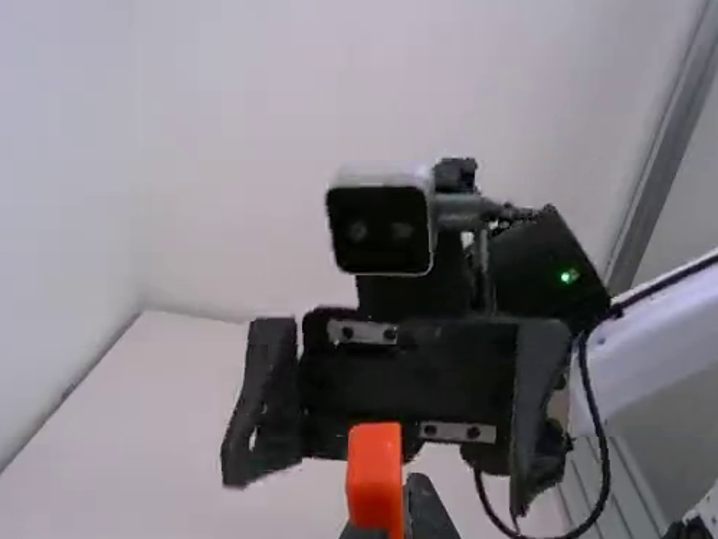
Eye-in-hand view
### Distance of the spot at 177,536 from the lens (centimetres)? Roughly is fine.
60 cm

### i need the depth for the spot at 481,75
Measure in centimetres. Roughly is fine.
81 cm

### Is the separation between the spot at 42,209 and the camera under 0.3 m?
no

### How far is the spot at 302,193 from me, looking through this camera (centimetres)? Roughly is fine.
91 cm

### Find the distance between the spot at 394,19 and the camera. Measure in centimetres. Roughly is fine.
79 cm

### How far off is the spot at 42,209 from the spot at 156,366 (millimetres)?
288 mm

